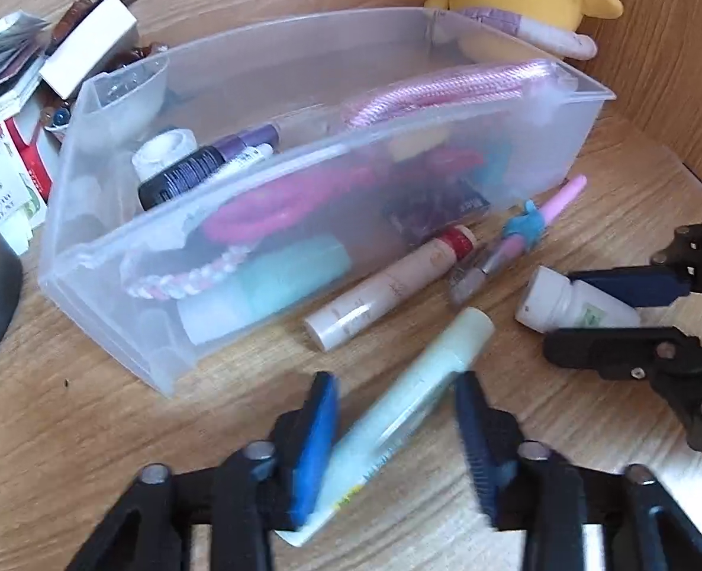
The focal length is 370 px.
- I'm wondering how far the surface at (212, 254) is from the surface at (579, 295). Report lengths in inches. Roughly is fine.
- 5 in
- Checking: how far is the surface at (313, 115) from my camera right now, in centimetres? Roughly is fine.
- 24 cm
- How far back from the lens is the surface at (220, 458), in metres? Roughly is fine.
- 0.12 m
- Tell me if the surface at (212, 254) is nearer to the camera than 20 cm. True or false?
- true
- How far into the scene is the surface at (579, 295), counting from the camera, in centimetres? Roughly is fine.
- 12 cm
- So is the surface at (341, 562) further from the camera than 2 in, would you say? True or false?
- true
